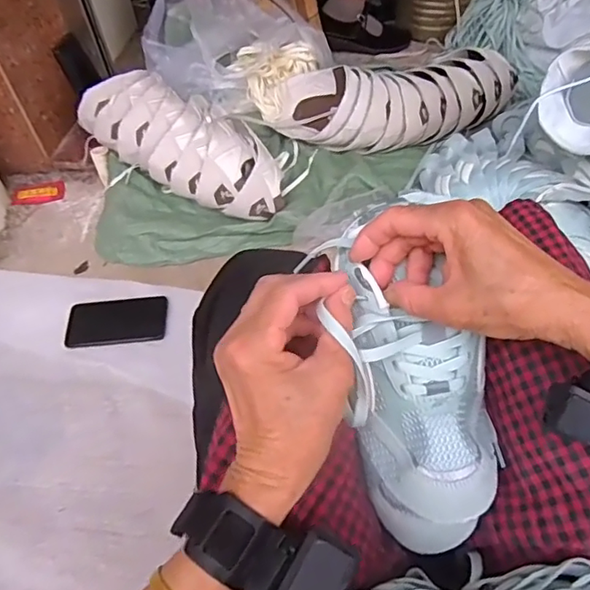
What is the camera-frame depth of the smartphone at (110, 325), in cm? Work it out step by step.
Edge pixels: (66, 326), (167, 316)
Physical size across the view: about 16.7 cm
Apparent size = sqrt((167 - 66)^2 + (326 - 316)^2) = 101 px
Focal length: about 530 px
Depth = focal length * physical size / apparent size = 530 * 16.7 / 101 = 87.6 cm
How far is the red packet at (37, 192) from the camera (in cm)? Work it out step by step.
Edge pixels: (10, 198), (65, 189)
Physical size across the view: about 10.6 cm
Apparent size = sqrt((65 - 10)^2 + (198 - 189)^2) = 56 px
Depth = focal length * physical size / apparent size = 530 * 10.6 / 56 = 100.3 cm
